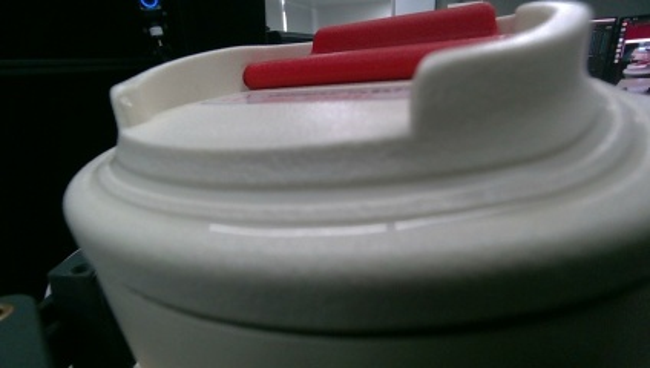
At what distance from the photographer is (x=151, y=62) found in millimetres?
1226

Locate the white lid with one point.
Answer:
(361,207)
